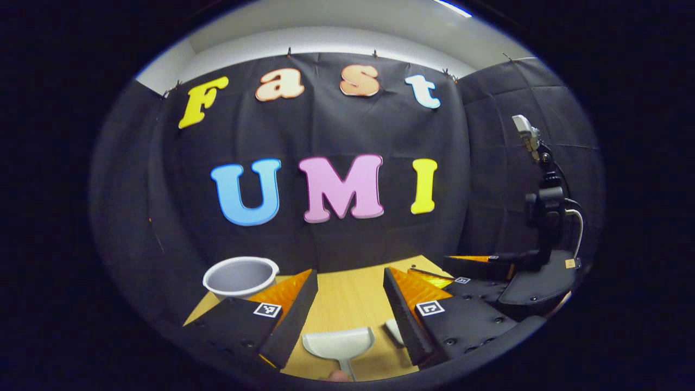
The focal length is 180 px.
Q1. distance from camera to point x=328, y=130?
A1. 44.6 cm

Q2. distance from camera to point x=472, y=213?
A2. 55.9 cm

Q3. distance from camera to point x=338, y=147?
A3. 46.0 cm

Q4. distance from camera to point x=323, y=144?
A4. 45.0 cm

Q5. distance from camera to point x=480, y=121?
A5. 48.3 cm

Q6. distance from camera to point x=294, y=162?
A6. 44.3 cm

